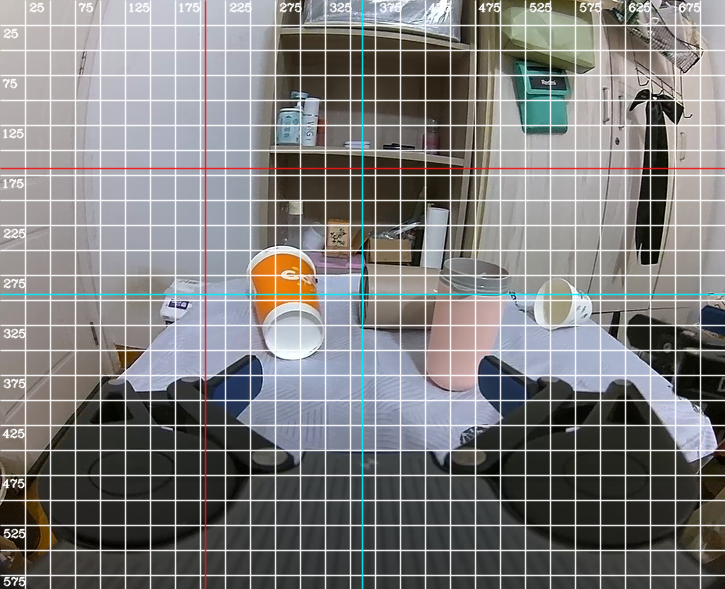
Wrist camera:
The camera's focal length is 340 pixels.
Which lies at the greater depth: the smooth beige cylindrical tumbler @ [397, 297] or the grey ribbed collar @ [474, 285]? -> smooth beige cylindrical tumbler
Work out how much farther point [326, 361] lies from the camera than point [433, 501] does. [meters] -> 0.281
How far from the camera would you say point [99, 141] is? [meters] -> 0.938
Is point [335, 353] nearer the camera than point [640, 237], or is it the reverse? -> point [335, 353]
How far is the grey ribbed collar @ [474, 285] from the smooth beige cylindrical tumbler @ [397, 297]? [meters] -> 0.131
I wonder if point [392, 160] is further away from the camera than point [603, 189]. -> Yes
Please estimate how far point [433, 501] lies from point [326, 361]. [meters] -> 0.289
